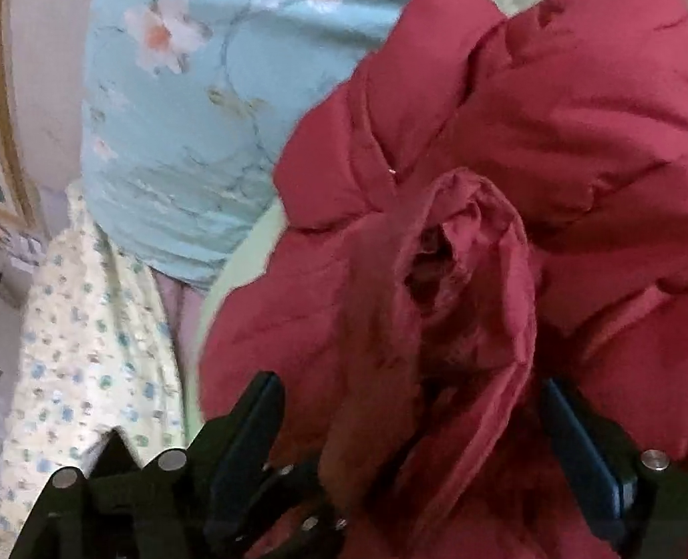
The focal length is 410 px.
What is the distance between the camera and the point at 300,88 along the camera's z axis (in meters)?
0.385

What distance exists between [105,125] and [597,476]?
1.991 feet

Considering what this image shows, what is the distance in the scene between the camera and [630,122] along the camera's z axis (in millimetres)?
92

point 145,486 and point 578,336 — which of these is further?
point 578,336

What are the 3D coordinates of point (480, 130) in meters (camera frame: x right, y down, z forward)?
(0.052, -0.058, 0.146)

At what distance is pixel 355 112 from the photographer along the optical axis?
11.59 inches

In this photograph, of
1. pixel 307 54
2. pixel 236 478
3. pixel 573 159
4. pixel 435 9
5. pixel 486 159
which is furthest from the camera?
pixel 307 54

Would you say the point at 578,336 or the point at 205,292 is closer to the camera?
the point at 578,336

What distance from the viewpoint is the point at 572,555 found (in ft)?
0.333

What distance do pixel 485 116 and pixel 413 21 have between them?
12.9 cm

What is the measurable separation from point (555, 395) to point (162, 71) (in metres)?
0.456

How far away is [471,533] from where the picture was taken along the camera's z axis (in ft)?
0.432

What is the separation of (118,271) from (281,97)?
1.794ft

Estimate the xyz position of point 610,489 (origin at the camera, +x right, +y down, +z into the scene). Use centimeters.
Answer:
(5.1, 4.3, 6.1)

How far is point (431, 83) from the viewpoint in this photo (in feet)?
0.747

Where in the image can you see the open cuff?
[453,264]

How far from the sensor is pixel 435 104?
0.231m

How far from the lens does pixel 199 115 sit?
0.425 metres
